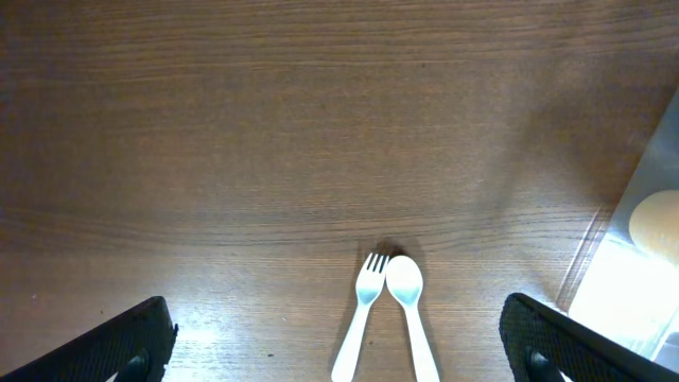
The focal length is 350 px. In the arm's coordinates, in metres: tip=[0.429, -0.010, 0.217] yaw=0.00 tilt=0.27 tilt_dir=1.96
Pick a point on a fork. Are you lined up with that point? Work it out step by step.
Fork: at (373, 270)
Where the gripper would land: (366, 178)
Gap right in the picture: about 0.009 m
Gap up in the picture: about -0.089 m
Picture right, in the arm's axes = (cos(yaw), sin(yaw)) = (cos(0.00), sin(0.00)) = (1.000, 0.000)
Picture up, in the arm's axes = (-sin(yaw), cos(yaw)) = (0.000, 1.000)
Move = gap right * picture right + gap up * picture up = 0.009 * (1.000, 0.000) + (-0.089) * (0.000, 1.000) = (0.009, -0.089) m
New position = tip + move = (0.429, -0.010) + (0.009, -0.089) = (0.438, -0.099) m
Distance to move = sqrt(0.009^2 + (-0.089)^2) = 0.089 m
Lined up (within 0.02 m)? 0.089 >= 0.02, so no
